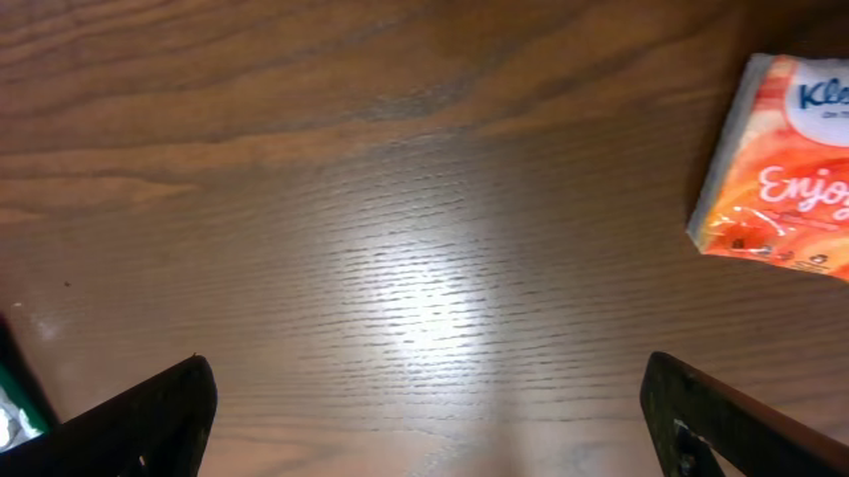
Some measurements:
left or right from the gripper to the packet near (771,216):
Right.
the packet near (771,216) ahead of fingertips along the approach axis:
2.5 in.
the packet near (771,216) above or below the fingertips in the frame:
Above.
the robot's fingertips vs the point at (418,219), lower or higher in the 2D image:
Lower.
